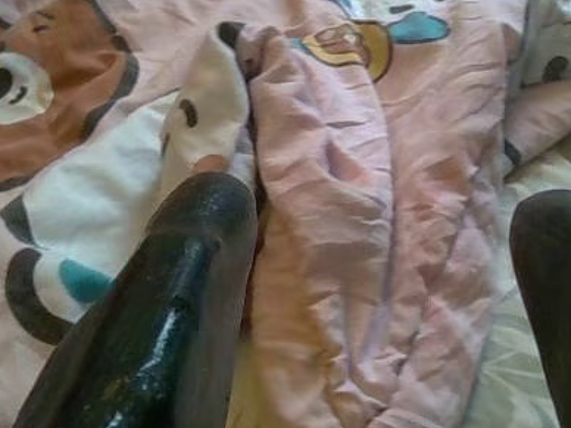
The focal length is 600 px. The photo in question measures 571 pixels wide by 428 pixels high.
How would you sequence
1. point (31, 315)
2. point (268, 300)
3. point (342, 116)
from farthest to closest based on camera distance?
point (342, 116), point (268, 300), point (31, 315)

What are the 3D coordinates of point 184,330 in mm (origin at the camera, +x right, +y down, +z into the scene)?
(-11, 12, 64)

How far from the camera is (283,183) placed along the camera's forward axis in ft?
0.879

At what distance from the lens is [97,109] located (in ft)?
1.242

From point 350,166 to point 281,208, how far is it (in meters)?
0.045

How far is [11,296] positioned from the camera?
0.234 metres

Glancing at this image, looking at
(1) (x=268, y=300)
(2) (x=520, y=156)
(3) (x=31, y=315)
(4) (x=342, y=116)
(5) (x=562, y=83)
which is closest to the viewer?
(3) (x=31, y=315)

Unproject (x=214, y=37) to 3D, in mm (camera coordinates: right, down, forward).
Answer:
(-35, -87, 288)

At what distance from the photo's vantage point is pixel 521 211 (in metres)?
0.098

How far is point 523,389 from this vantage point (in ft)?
0.902

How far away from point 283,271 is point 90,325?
196mm

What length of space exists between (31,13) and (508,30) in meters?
0.336

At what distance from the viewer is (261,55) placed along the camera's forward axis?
0.299 meters

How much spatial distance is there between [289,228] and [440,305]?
0.082 meters

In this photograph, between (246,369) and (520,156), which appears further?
(520,156)

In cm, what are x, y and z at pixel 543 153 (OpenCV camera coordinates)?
(17.5, -4.1, 38.4)

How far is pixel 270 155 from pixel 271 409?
4.40 inches

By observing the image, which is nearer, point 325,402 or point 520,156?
point 325,402

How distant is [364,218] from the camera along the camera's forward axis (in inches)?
10.41

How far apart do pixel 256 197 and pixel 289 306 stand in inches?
2.26

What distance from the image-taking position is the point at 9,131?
37.4 centimetres

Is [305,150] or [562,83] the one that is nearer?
[305,150]

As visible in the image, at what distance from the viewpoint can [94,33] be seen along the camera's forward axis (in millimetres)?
432
